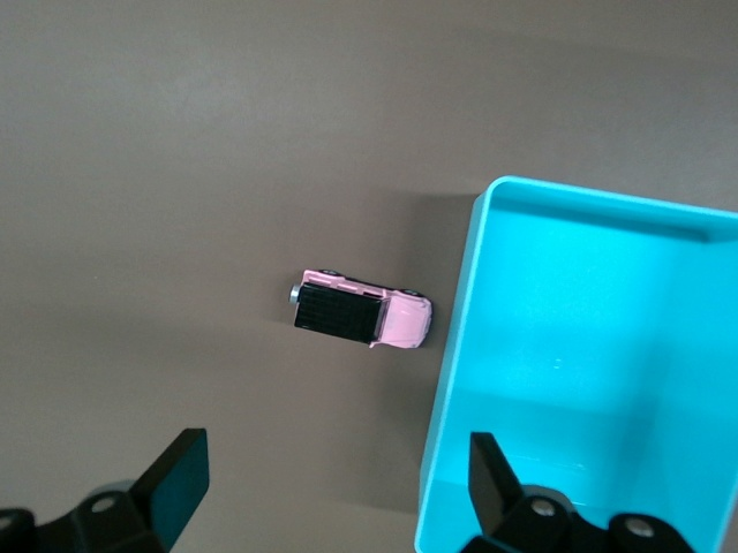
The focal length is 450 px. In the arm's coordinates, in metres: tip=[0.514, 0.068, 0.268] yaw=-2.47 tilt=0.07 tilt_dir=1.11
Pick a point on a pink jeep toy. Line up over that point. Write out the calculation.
Pink jeep toy: pixel (360, 311)
Where the gripper would land: (372, 309)
Offset right in the image: about -0.011 m
Offset up in the image: about -0.003 m
Image right, in the arm's axes = (cos(yaw), sin(yaw)) = (cos(-2.47), sin(-2.47)) = (-0.783, -0.622)
Image up, in the arm's axes = (-sin(yaw), cos(yaw)) = (0.622, -0.783)
Move = offset right * image right + offset up * image up = -0.011 * (-0.783, -0.622) + (-0.003) * (0.622, -0.783) = (0.007, 0.009) m
Goal = tip + move = (0.514, 0.068) + (0.007, 0.009) = (0.521, 0.077) m
Length of the move = sqrt(0.007^2 + 0.009^2) = 0.011 m
Already lined up (within 0.02 m)? 0.011 < 0.02, so yes
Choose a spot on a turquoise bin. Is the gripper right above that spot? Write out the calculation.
Turquoise bin: pixel (600, 334)
Where the gripper would land: (372, 309)
Offset right in the image: about 0.216 m
Offset up in the image: about -0.035 m
Image right, in the arm's axes = (cos(yaw), sin(yaw)) = (cos(-2.47), sin(-2.47)) = (-0.783, -0.622)
Image up, in the arm's axes = (-sin(yaw), cos(yaw)) = (0.622, -0.783)
Move = offset right * image right + offset up * image up = 0.216 * (-0.783, -0.622) + (-0.035) * (0.622, -0.783) = (-0.191, -0.107) m
Goal = tip + move = (0.514, 0.068) + (-0.191, -0.107) = (0.323, -0.039) m
Length of the move = sqrt((-0.191)^2 + (-0.107)^2) = 0.219 m
Lined up (within 0.02 m)? 0.219 >= 0.02, so no
